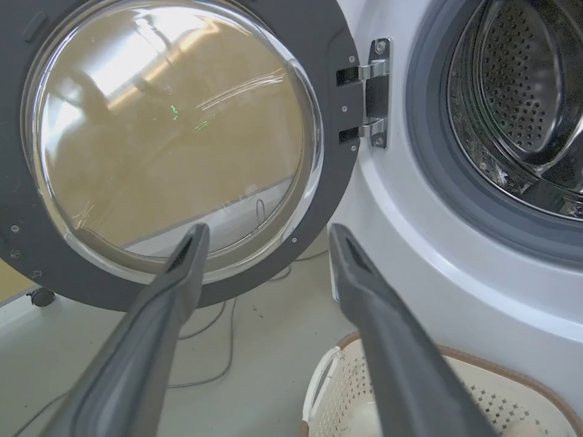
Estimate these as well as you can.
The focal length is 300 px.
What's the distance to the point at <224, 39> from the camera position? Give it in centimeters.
28.3 centimeters.
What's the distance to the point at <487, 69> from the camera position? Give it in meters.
About 0.660 meters from the camera.
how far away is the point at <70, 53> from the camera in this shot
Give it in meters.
The point at <70, 53> sits about 0.244 meters away.
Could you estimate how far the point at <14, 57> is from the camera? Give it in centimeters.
Depth: 22.7 centimeters.
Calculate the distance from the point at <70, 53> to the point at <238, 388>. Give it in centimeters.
Roughly 60.5 centimeters.
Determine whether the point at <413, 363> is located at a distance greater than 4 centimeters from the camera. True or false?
True.
